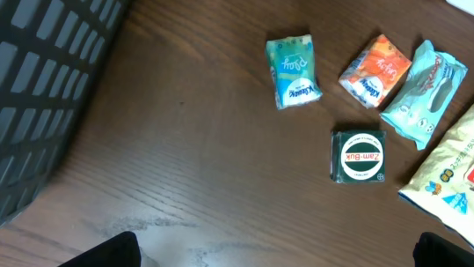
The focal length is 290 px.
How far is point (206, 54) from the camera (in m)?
0.326
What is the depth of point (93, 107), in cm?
30.8
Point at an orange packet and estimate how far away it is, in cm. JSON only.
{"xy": [373, 73], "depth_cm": 33.0}
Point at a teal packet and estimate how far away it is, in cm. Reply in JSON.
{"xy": [414, 112], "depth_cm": 34.0}
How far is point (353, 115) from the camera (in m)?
0.363
